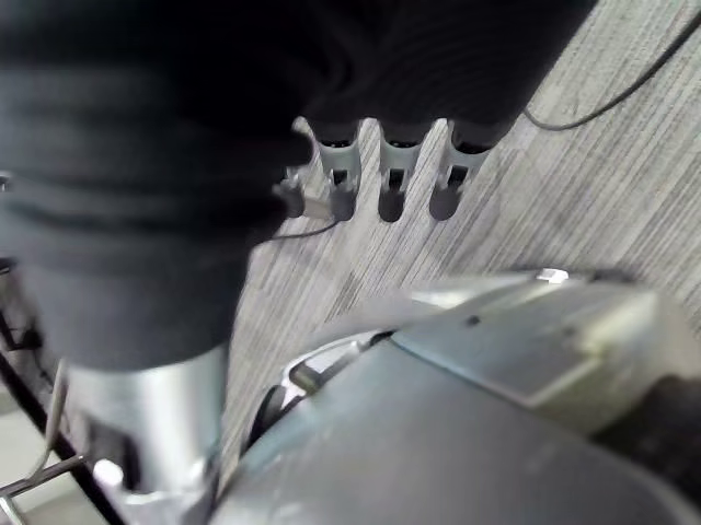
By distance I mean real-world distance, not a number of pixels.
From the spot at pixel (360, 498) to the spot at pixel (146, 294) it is 6.9 centimetres.
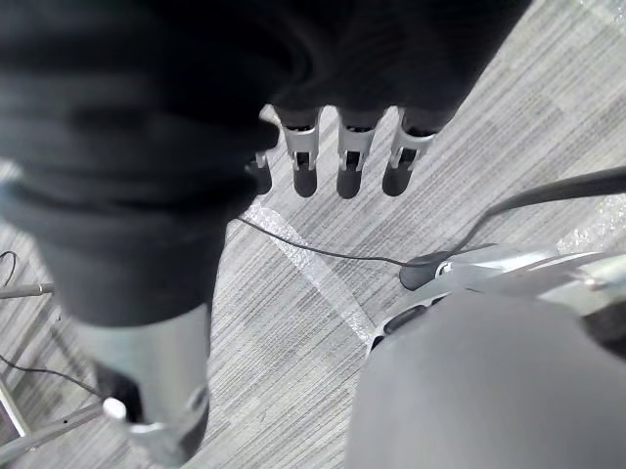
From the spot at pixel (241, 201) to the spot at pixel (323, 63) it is 3.9 centimetres.
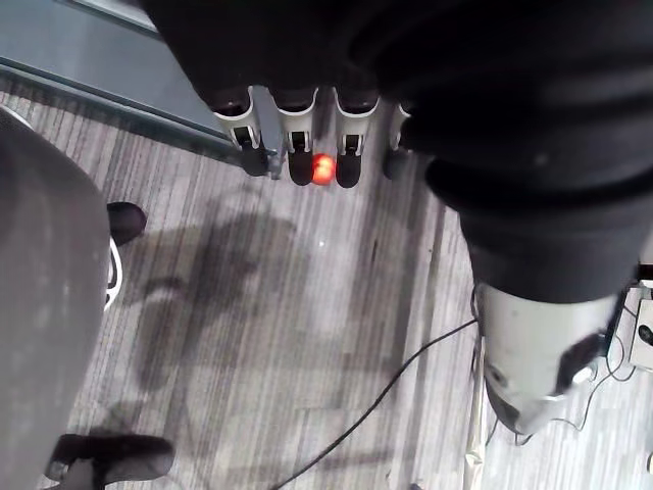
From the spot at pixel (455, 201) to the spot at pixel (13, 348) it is 13.8 centimetres.
